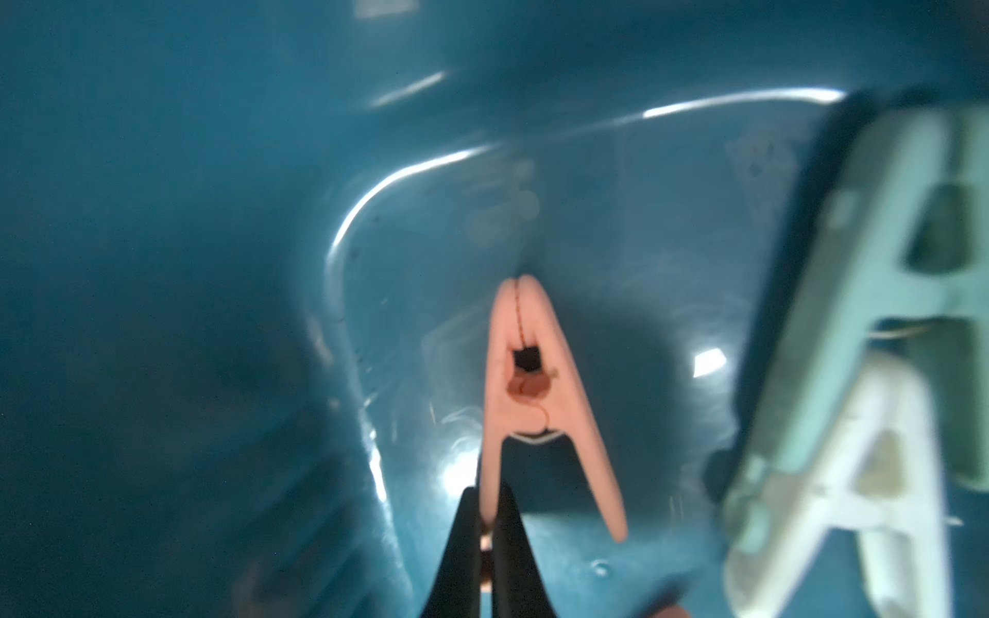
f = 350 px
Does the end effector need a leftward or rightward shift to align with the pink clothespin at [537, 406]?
Right.

